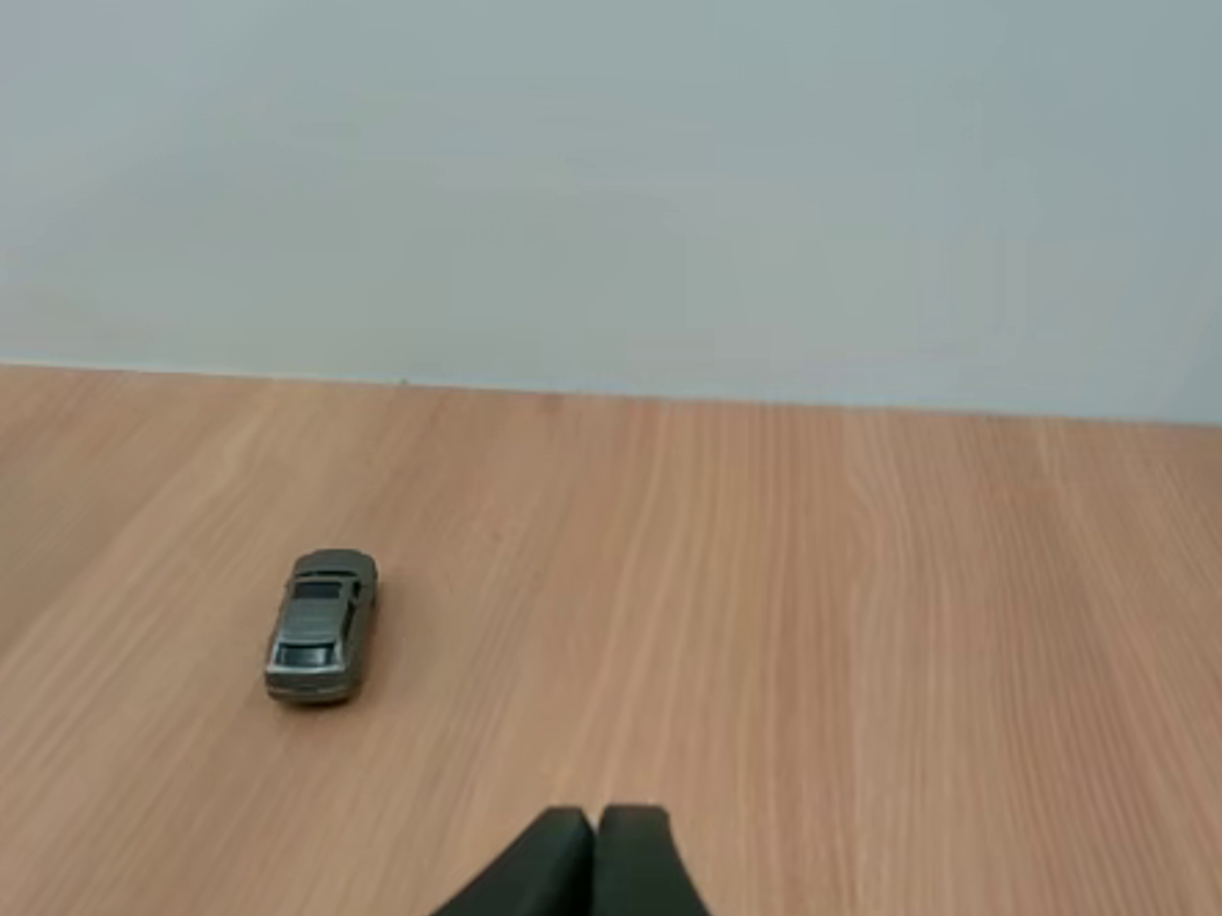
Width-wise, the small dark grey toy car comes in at 2.6 cm.
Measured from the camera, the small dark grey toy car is 33.2 cm away.
